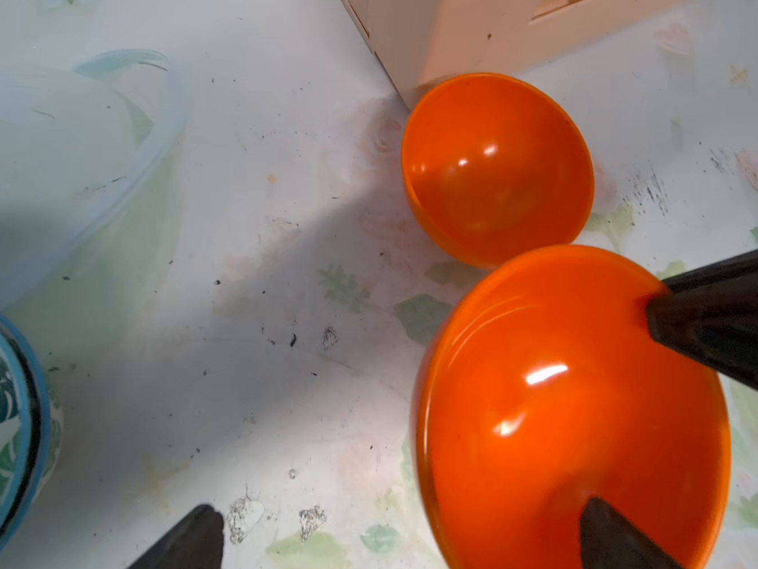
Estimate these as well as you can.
The gap from the gripper tips to the top orange bowl at (496, 159) is around 211 millimetres.
